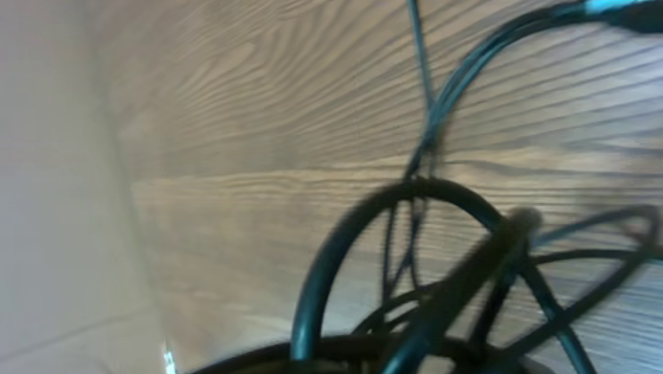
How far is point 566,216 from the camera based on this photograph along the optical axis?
23.6cm

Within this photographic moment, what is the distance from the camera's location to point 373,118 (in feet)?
1.080

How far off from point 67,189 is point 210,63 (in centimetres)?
43.5

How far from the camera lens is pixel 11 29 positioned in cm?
72.6

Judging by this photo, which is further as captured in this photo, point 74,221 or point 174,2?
point 74,221

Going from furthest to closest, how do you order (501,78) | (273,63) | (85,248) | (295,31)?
(85,248) → (273,63) → (295,31) → (501,78)

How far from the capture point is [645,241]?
0.685ft

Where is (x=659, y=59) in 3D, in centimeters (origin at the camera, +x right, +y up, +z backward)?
(14.4, 5.6, -19.3)

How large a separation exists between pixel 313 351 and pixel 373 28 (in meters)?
0.273

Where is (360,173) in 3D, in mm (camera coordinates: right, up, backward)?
(23, 11, -350)

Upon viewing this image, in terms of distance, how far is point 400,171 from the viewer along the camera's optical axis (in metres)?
0.319

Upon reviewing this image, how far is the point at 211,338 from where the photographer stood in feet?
2.167

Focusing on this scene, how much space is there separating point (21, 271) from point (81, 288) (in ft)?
0.296

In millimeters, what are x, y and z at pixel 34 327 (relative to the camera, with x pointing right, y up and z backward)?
(-475, -225, -726)

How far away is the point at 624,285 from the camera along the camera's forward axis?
220 mm

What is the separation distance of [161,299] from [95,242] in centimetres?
15.0

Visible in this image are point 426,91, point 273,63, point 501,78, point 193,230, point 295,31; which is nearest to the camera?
point 501,78

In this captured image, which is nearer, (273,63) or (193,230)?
(273,63)

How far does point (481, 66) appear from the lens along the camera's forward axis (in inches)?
10.14

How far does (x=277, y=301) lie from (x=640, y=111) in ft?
1.264

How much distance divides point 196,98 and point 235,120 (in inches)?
3.45

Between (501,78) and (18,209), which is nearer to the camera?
(501,78)

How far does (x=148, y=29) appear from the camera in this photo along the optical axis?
0.606m
